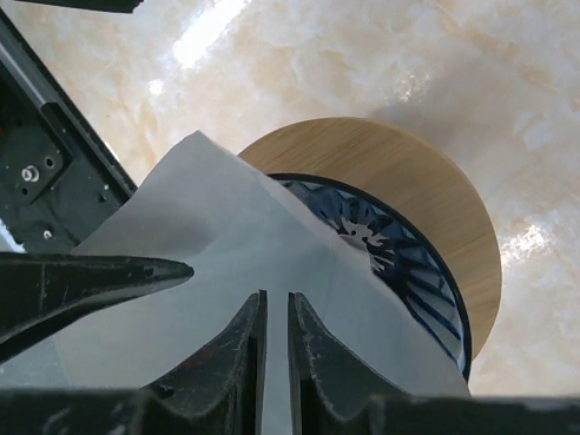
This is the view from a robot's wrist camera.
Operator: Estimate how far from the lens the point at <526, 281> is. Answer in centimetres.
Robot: The depth is 29.2 cm.
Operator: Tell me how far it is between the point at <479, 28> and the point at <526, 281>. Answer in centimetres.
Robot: approx 15.7 cm
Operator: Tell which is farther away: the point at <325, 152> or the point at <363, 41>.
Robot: The point at <363, 41>, by depth.
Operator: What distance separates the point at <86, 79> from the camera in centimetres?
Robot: Roughly 35.7 cm from the viewpoint.
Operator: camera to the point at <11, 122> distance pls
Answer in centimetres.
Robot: I'd say 37.8 cm.
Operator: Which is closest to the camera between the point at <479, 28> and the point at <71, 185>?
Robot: Should be the point at <479, 28>.
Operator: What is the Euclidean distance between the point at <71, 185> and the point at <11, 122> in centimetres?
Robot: Close to 7.0 cm.
